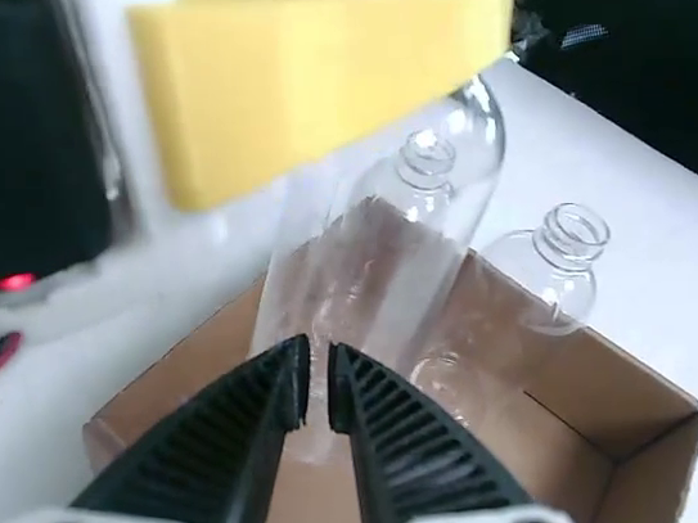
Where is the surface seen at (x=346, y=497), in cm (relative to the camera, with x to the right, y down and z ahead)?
(-0.1, 9.7, 23.7)

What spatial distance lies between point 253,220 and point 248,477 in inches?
9.71

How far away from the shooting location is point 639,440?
0.244 m

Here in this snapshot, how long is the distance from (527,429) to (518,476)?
23 millimetres

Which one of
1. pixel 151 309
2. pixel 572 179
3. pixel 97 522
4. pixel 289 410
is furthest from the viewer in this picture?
pixel 572 179

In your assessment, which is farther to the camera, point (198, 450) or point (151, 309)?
point (151, 309)

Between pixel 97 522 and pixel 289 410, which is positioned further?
pixel 289 410

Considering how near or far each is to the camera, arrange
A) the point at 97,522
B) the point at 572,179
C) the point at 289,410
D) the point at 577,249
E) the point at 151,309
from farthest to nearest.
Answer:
1. the point at 572,179
2. the point at 151,309
3. the point at 577,249
4. the point at 289,410
5. the point at 97,522

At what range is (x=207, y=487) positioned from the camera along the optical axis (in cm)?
8.7

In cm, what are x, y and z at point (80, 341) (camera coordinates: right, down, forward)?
(-12.0, 3.6, 25.8)

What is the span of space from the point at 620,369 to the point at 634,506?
5.1 centimetres

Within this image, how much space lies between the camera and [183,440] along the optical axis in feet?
0.321

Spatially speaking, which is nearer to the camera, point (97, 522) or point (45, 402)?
point (97, 522)

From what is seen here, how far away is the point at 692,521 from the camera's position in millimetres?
248

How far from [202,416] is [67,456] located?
155 millimetres

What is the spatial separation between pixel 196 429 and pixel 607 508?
206 millimetres

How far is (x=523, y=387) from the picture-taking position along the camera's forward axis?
267 mm

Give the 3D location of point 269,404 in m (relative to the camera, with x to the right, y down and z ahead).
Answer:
(-0.015, 0.028, 0.112)

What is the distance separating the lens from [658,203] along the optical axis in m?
0.401

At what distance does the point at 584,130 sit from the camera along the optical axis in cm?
44.4

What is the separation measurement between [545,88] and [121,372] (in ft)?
1.287

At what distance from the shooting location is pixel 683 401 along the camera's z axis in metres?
0.221

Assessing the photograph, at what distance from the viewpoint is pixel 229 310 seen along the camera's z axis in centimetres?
22.9
